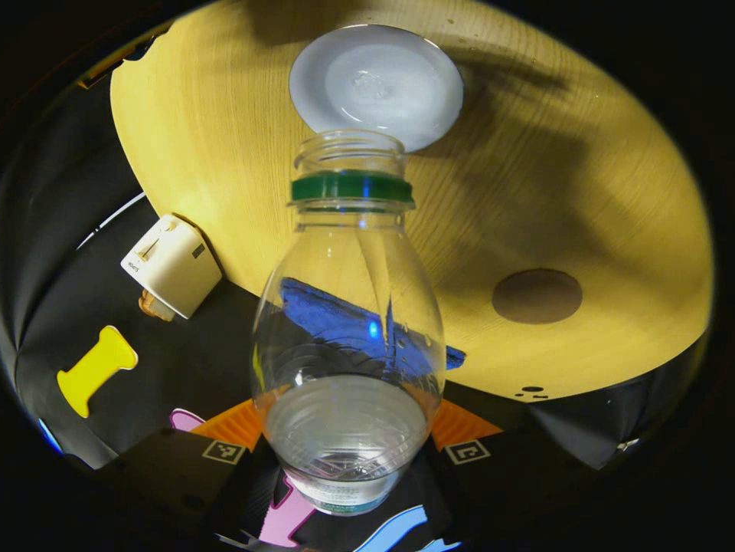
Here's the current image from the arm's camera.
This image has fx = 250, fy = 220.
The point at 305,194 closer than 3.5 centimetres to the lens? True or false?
False.
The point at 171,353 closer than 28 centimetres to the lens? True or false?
False.
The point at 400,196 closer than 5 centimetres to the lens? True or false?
False.
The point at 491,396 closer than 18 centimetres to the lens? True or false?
False.
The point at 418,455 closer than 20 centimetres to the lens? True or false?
True.
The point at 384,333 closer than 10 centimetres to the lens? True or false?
True.
